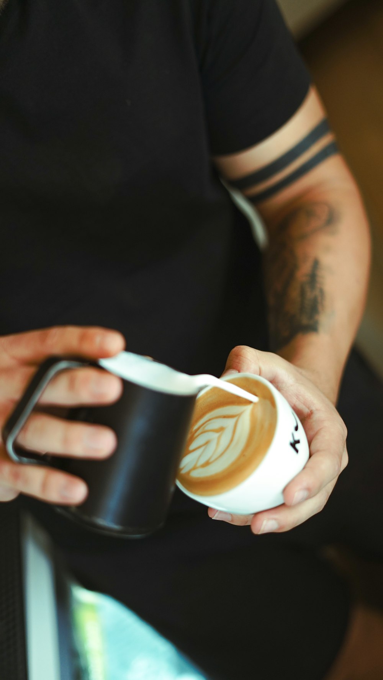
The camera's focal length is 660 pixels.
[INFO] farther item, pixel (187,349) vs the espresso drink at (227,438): Pixel (187,349).
